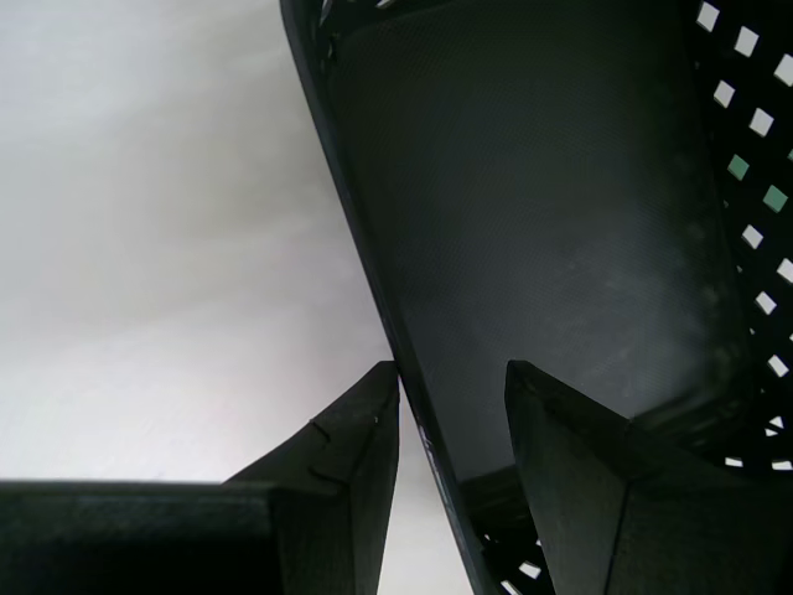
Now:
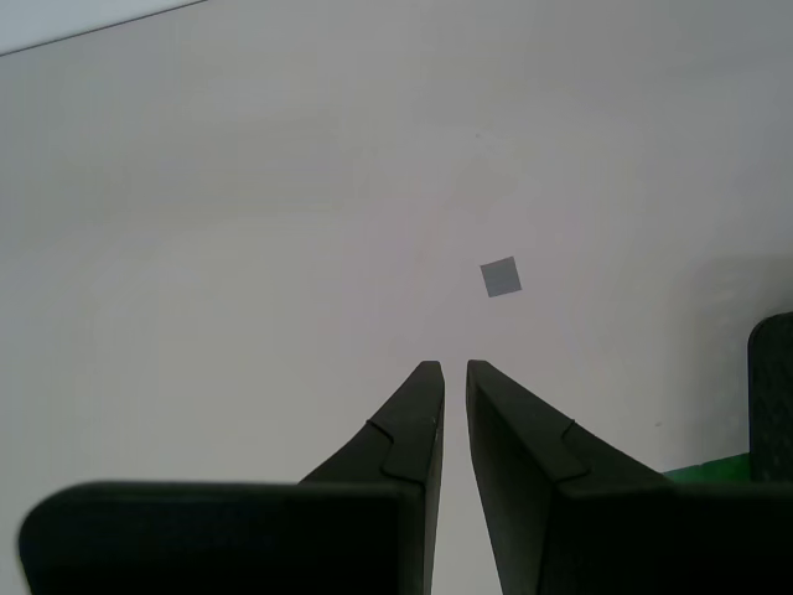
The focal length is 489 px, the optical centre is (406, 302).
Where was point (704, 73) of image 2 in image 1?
out of view
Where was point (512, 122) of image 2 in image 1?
out of view
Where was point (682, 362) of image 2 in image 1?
out of view
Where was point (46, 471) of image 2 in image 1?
out of view
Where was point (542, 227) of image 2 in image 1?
out of view
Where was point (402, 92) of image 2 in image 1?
out of view
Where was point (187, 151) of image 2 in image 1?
out of view
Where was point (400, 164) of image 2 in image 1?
out of view
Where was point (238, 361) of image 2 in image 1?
out of view
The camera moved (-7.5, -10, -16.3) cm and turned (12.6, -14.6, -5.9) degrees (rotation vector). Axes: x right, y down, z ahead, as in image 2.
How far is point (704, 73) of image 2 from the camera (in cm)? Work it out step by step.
Match in image 1: out of view, so can't triangulate
Depth by eye ~ 32.9 cm
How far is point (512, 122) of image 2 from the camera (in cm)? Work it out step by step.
Match in image 1: out of view, so can't triangulate
Depth by eye ~ 33.9 cm
